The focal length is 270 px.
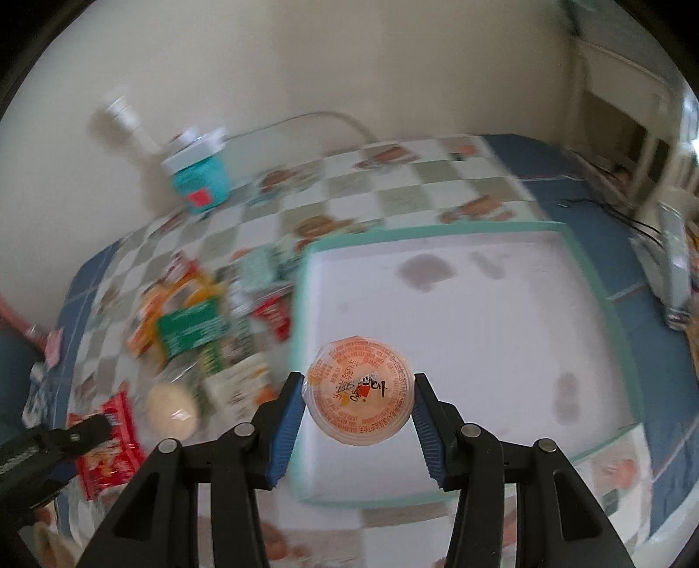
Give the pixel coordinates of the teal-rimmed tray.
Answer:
[610,306]

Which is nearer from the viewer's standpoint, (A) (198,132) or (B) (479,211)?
(B) (479,211)

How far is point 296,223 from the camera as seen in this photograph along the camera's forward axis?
0.330 meters

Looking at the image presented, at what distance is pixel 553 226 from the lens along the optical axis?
0.759 ft

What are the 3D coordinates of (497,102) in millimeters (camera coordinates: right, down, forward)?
(274, -392, 346)

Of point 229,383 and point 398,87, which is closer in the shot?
point 229,383

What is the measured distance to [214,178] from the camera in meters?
0.368

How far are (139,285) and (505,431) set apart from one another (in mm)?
523

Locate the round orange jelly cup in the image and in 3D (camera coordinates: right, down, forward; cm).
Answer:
(358,389), at (0.2, 3.4, 10.9)

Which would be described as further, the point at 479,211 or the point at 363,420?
the point at 479,211

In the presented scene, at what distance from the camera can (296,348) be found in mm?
203

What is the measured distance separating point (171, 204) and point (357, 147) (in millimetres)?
394

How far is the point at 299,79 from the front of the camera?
0.997ft

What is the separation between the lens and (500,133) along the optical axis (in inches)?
15.78

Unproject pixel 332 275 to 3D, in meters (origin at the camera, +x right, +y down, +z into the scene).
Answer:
(-0.022, -0.033, 0.270)

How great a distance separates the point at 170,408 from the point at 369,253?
24.4cm

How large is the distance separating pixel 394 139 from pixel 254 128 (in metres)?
0.251

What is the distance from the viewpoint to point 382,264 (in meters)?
0.267

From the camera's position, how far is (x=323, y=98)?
0.340m
